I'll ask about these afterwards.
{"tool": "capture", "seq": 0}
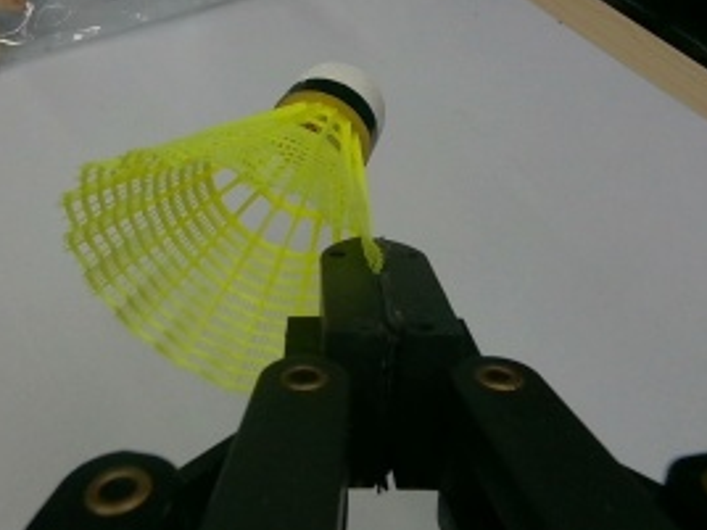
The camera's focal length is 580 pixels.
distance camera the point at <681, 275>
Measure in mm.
281
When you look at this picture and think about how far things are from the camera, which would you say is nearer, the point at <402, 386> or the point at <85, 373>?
point at <402, 386>
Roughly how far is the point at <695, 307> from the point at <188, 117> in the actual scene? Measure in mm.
259
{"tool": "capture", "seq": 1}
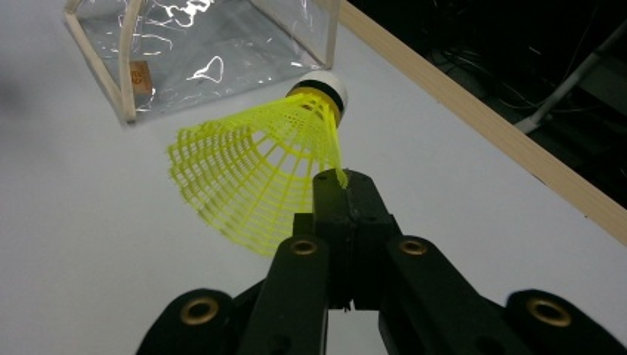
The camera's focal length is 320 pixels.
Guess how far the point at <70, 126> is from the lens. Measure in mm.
292
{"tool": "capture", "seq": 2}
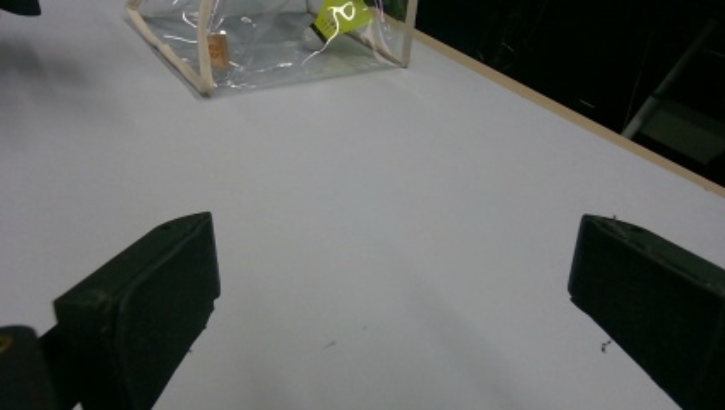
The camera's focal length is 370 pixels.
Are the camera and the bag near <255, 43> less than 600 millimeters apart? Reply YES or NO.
YES
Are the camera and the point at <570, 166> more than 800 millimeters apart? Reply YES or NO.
NO
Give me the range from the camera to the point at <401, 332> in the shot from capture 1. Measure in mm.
68
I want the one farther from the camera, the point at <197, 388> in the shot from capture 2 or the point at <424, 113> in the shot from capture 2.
point at <424, 113> in the shot from capture 2
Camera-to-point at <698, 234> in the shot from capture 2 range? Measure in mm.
294
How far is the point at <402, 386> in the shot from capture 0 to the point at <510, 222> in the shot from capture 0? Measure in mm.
216
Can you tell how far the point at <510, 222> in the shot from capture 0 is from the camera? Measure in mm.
281
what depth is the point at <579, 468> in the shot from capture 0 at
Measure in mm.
59
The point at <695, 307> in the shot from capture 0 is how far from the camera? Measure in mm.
272
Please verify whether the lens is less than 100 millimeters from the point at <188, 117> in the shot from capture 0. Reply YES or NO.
NO
